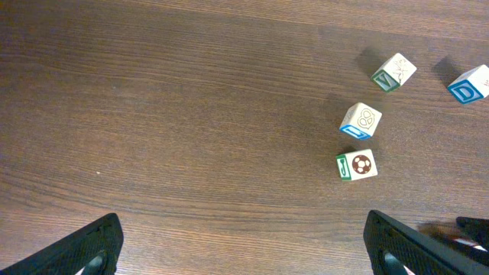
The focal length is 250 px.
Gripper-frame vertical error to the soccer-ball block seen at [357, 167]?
down by 7.7 centimetres
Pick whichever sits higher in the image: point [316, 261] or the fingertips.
the fingertips
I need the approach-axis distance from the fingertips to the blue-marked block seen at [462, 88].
roughly 23.2 centimetres
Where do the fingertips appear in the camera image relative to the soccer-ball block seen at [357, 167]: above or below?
below
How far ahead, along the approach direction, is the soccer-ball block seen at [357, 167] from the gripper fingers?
roughly 16.0 centimetres
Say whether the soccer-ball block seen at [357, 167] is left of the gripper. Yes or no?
no
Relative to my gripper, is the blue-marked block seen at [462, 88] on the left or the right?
right
